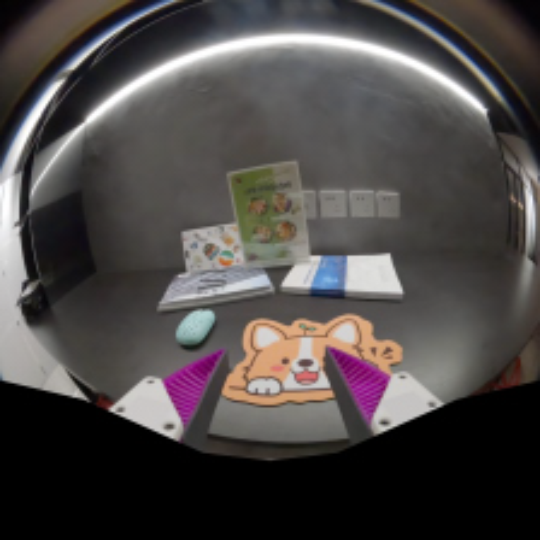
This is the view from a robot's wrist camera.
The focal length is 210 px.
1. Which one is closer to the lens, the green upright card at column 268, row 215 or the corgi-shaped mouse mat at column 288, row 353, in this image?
corgi-shaped mouse mat
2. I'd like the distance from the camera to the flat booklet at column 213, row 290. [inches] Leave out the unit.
21.2
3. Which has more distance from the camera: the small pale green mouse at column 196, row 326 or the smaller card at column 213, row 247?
smaller card
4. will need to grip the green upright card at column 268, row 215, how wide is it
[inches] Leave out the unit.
7.7
